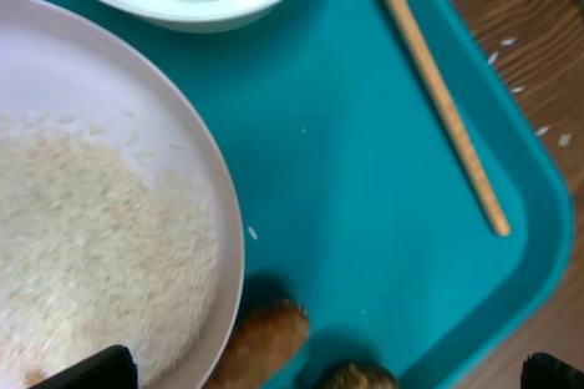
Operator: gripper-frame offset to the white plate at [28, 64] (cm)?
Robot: 11.6 to the left, 6.0 up and 9.5 forward
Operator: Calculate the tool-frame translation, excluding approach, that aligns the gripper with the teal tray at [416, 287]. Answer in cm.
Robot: 4.5 to the right and 4.8 down
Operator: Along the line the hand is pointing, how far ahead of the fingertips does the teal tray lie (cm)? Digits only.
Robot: 10.2
